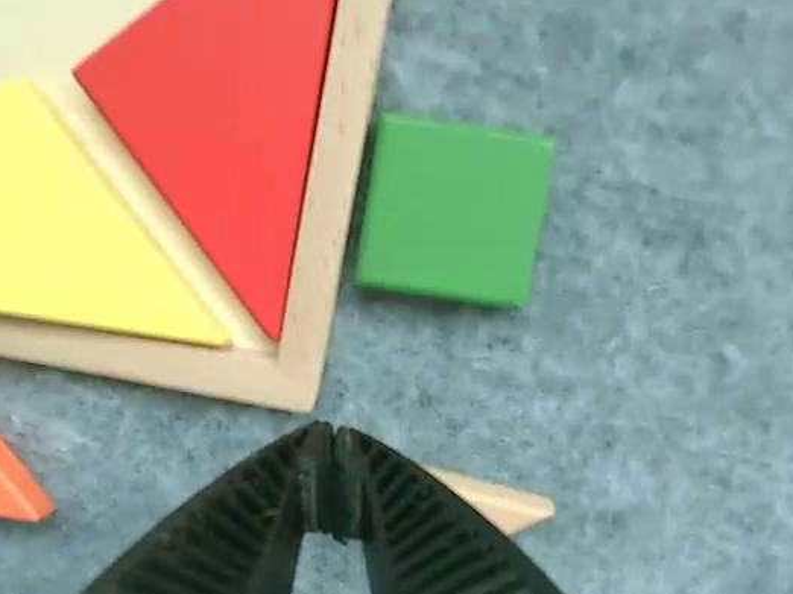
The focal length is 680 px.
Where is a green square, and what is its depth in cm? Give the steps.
Pixel: (451, 210)
Edges: (366, 197), (541, 225)
Size in pixels = sqrt((541 - 366)^2 + (225 - 197)^2) = 177 px
Real size: about 3.5 cm
Depth = focal length * real size / size in pixels = 680 * 3.5 / 177 = 13.4 cm
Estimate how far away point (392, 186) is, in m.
0.137
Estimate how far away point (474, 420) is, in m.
0.153
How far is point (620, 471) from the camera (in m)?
0.153
